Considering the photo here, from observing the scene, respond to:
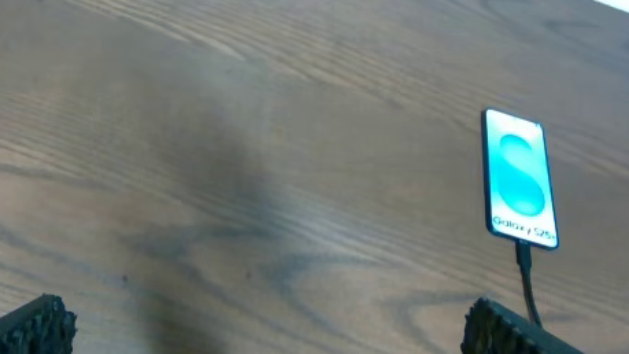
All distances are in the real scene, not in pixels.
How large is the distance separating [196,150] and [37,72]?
0.163 metres

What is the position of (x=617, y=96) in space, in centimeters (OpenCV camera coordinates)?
(40.1, -10.7, 62.6)

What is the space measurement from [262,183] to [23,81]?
9.15 inches

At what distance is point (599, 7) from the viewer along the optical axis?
72.6 centimetres

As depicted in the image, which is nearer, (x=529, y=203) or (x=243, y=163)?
(x=243, y=163)

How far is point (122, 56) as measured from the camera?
1.364 feet

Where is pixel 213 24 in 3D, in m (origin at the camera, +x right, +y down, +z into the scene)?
(-0.111, -0.166, 0.471)

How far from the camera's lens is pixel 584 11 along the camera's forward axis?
0.706 m

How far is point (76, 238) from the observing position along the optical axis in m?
0.328

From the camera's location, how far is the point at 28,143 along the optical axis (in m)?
0.348

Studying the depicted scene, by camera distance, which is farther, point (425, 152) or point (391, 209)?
point (425, 152)

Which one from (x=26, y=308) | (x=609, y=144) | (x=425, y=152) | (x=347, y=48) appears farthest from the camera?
(x=609, y=144)

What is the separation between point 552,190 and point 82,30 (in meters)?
0.519

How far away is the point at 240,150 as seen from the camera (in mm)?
409

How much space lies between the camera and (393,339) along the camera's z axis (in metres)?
0.373

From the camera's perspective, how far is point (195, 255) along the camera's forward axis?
352 millimetres

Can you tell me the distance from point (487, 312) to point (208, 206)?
30.9cm

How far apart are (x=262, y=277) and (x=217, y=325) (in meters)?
0.052

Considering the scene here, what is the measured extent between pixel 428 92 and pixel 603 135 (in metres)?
0.237

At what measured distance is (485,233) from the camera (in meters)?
0.453

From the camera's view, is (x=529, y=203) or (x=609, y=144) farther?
(x=609, y=144)

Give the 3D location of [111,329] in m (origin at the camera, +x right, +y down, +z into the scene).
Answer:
(-0.146, 0.110, 0.309)

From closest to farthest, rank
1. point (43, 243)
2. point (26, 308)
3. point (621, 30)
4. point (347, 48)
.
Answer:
point (26, 308) → point (43, 243) → point (347, 48) → point (621, 30)
